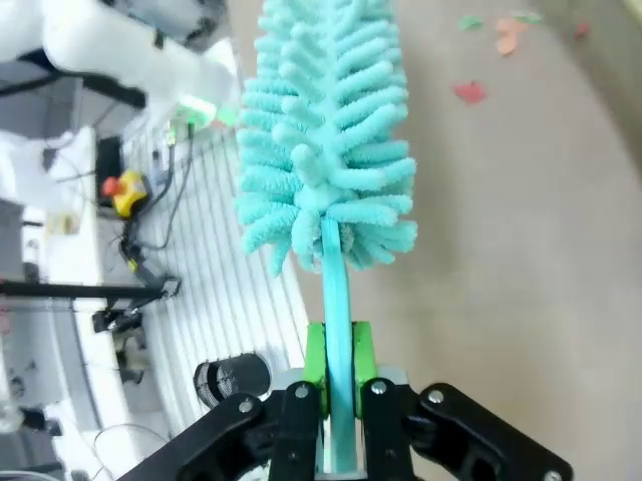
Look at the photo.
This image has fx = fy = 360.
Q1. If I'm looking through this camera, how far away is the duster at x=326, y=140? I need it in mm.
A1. The depth is 119 millimetres.

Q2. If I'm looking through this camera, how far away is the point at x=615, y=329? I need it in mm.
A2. The depth is 241 millimetres.

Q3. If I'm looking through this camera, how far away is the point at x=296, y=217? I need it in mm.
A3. The depth is 124 millimetres.

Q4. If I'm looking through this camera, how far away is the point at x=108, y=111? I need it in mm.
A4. The depth is 2324 millimetres.

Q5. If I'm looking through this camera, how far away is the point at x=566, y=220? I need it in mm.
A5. The depth is 275 millimetres.

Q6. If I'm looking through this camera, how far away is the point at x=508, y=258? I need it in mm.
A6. The depth is 299 millimetres.

